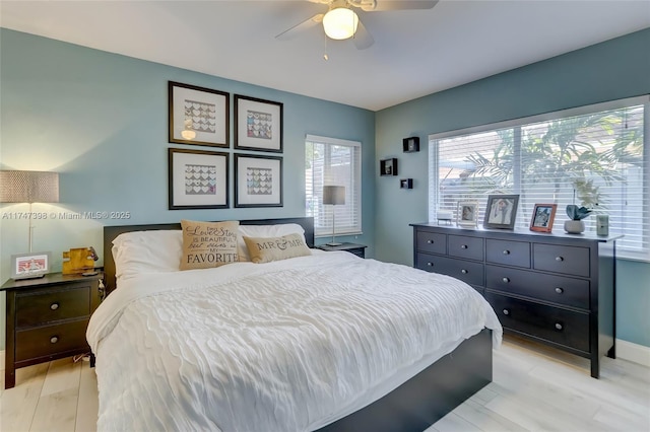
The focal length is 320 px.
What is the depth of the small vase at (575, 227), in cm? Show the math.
Opposite edges: (564, 227), (585, 227)
Actual size ≈ 17.0 cm
Size in pixels = 585 - 564 = 21 px
Depth = focal length * actual size / size in pixels = 320 * 17.0 / 21 = 259.0 cm
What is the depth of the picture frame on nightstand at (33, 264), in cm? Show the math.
Opposite edges: (12, 267), (49, 264)
Actual size ≈ 27.8 cm
Size in pixels = sqrt((49 - 12)^2 + (267 - 264)^2) = 37 px
Depth = focal length * actual size / size in pixels = 320 * 27.8 / 37 = 240.4 cm
